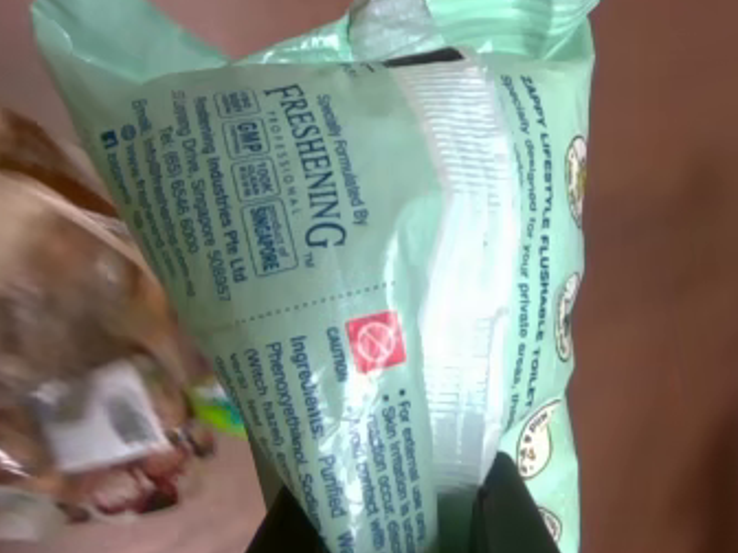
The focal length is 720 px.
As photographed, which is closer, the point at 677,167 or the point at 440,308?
the point at 440,308

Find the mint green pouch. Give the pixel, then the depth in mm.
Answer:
[389,240], 72 mm

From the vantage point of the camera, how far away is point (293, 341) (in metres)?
0.070

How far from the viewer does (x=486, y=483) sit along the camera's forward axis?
73mm

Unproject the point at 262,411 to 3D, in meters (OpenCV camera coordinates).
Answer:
(-0.010, 0.013, 0.070)

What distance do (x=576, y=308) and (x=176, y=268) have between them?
1.298 feet

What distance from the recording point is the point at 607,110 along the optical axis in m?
0.435

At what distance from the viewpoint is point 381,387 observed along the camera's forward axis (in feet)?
0.232

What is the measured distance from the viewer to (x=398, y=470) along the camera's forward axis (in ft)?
0.234

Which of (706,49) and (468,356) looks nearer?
(468,356)

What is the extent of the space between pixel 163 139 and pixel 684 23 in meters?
0.469

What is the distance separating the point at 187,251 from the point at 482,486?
38 millimetres

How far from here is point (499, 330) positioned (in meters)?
0.079

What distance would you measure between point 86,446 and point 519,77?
267 mm

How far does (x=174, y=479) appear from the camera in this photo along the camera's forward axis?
30.6 centimetres

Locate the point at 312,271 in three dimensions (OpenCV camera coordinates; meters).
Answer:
(-0.005, -0.001, 0.070)

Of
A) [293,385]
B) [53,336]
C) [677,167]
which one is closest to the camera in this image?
[293,385]

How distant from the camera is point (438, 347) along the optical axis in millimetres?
76
